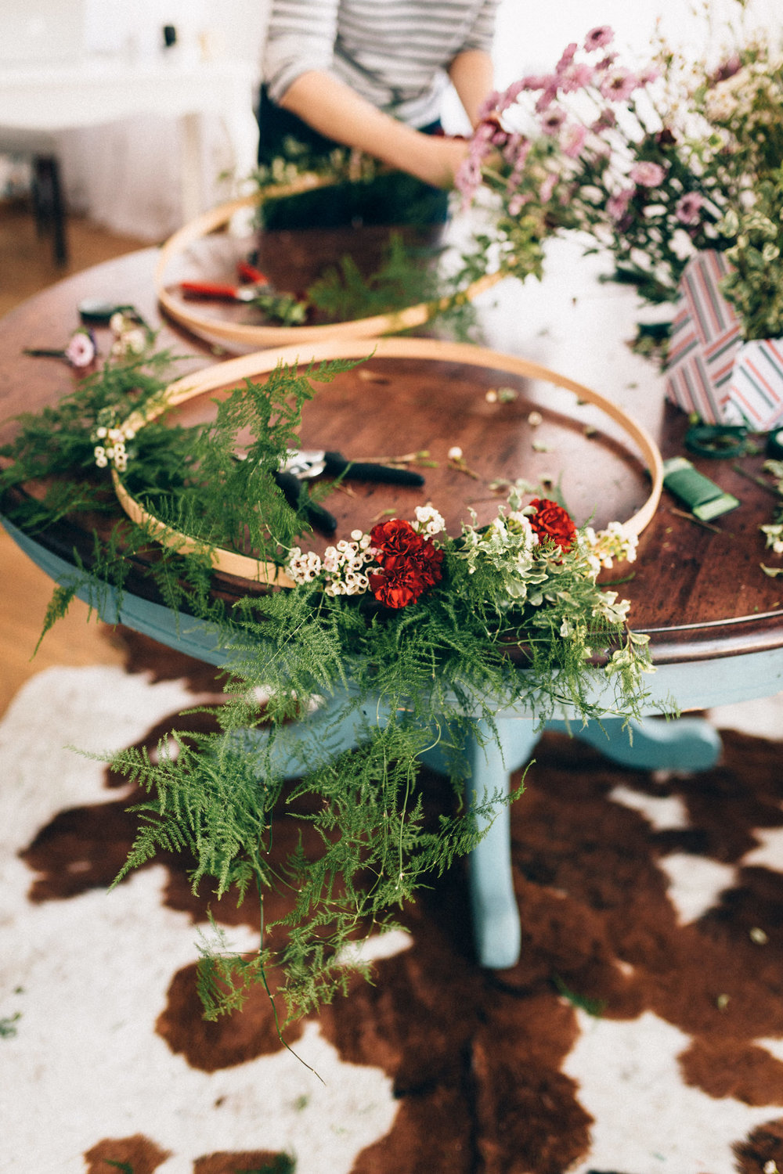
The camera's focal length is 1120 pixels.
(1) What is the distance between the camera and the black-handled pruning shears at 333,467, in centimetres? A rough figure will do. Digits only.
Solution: 97
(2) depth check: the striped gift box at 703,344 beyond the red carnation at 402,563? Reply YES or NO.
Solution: YES
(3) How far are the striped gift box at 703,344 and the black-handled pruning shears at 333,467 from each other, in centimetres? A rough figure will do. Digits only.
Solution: 37
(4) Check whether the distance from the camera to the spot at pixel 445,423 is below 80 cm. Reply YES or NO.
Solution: NO
